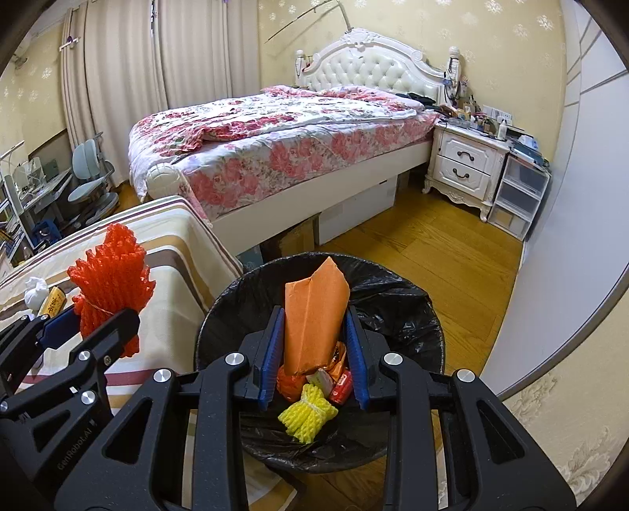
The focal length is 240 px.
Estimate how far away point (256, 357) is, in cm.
7.9
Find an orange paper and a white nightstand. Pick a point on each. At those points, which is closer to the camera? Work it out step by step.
Orange paper: at (317, 300), depth: about 11.1 cm
White nightstand: at (466, 162), depth: about 127.1 cm
Depths: 11.1 < 127.1
Closer: orange paper
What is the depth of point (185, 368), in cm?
17.2
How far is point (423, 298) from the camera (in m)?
0.259
